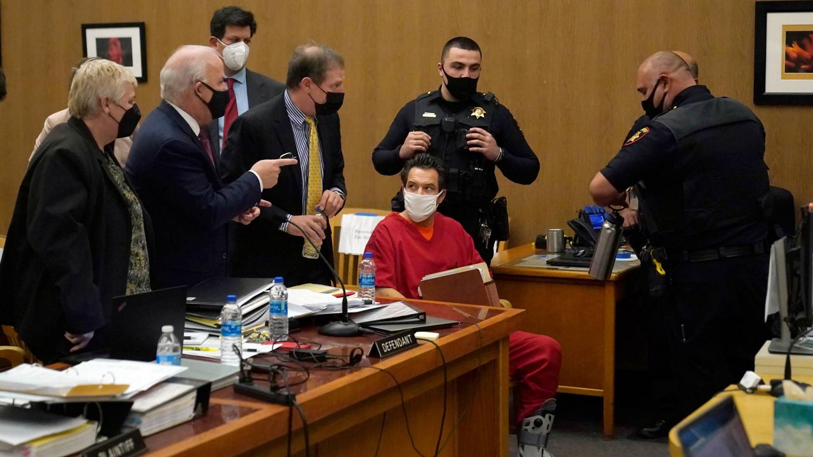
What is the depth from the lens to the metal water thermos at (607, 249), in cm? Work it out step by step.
Edge pixels: (616, 211), (597, 280)
Real size across the line of sight ≈ 31.5 cm
Apparent size = √((616 - 597)² + (280 - 211)²) = 72 px
Focal length ≈ 920 px
Distance = focal length × real size / apparent size = 920 × 31.5 / 72 = 402.5 cm
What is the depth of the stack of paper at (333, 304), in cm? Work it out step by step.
Edge pixels: (287, 303), (379, 303)
Real size across the line of sight ≈ 29.6 cm
Apparent size = 379 - 287 = 92 px
Distance = focal length × real size / apparent size = 920 × 29.6 / 92 = 296.0 cm
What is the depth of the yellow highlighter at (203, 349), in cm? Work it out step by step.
Edge pixels: (183, 347), (219, 349)
Real size across the line of sight ≈ 9.4 cm
Apparent size = √((219 - 183)² + (349 - 347)²) = 36 px
Distance = focal length × real size / apparent size = 920 × 9.4 / 36 = 240.2 cm
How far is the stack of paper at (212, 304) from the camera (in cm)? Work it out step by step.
Edge pixels: (186, 300), (268, 300)
Real size across the line of sight ≈ 24.0 cm
Apparent size = 268 - 186 = 82 px
Distance = focal length × real size / apparent size = 920 × 24.0 / 82 = 269.3 cm
